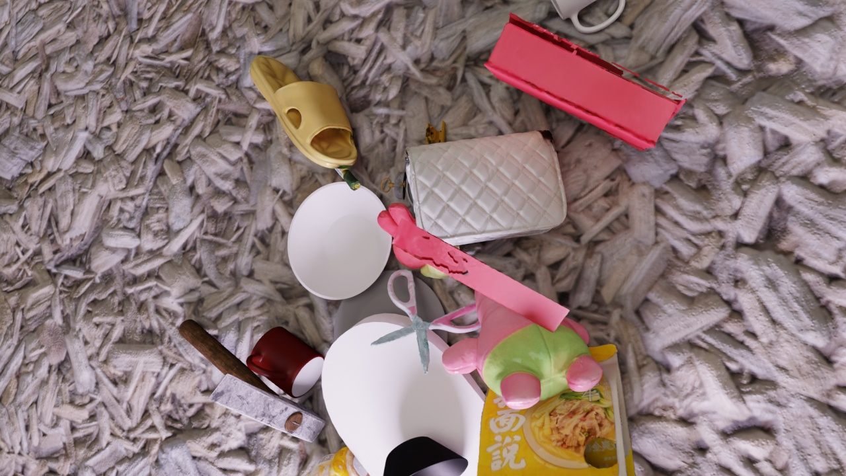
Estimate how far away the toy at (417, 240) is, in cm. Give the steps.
Endpoints: (388, 207), (465, 274)
Real span: about 14.0 cm
Apparent span = sqrt((465 - 388)^2 + (274 - 207)^2) = 102 px
Focal length: about 610 px
Distance = focal length * real span / apparent span = 610 * 14.0 / 102 = 83.7 cm
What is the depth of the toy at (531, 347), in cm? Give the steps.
Endpoints: (475, 310), (602, 376)
Real span: about 17.2 cm
Apparent span = sqrt((602 - 475)^2 + (376 - 310)^2) = 143 px
Distance = focal length * real span / apparent span = 610 * 17.2 / 143 = 73.4 cm
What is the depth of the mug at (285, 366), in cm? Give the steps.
Endpoints: (258, 340), (317, 381)
Real span: about 10.5 cm
Apparent span = sqrt((317 - 258)^2 + (381 - 340)^2) = 72 px
Distance = focal length * real span / apparent span = 610 * 10.5 / 72 = 89.0 cm
